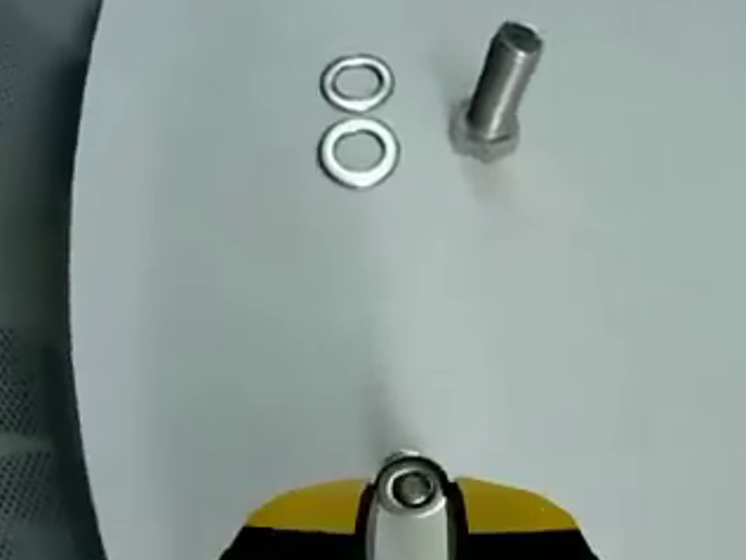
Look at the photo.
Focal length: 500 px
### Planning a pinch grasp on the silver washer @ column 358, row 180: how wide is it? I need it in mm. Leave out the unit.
35

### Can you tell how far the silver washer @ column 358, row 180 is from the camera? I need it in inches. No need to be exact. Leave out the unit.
8

